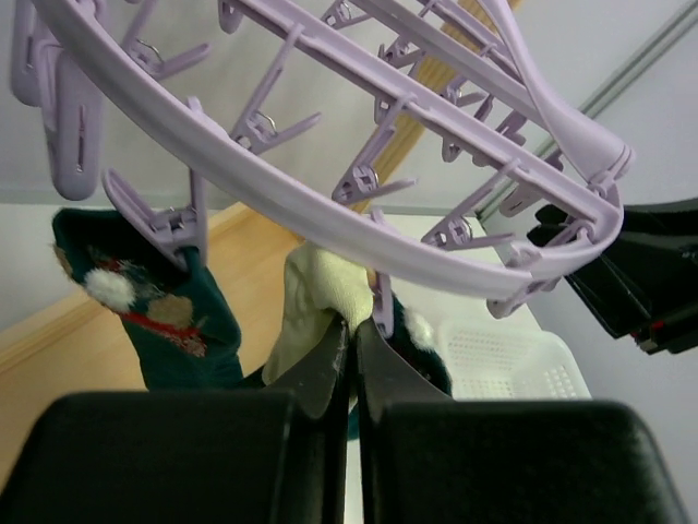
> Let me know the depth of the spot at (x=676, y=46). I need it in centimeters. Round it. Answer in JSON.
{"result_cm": 71}
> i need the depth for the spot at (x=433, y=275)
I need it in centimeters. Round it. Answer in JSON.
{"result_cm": 17}
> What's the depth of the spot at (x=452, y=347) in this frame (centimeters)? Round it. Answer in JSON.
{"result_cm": 63}
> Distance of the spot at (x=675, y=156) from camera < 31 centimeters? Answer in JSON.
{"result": false}
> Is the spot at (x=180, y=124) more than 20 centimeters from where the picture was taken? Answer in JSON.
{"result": false}
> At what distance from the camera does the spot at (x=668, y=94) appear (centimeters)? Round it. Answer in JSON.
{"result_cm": 72}
